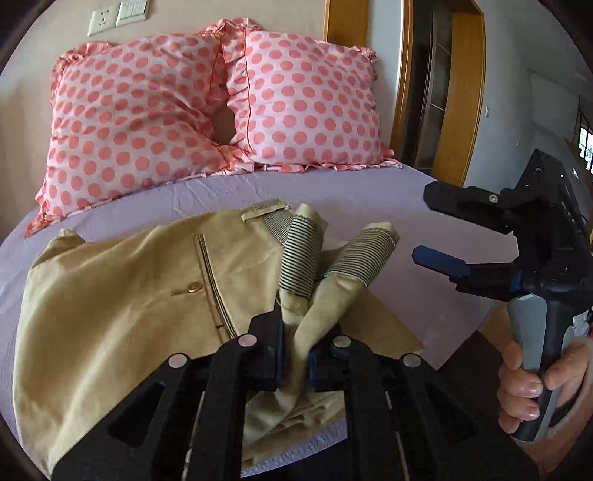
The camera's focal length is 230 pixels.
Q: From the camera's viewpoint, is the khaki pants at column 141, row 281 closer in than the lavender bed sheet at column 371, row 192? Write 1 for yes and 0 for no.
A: 1
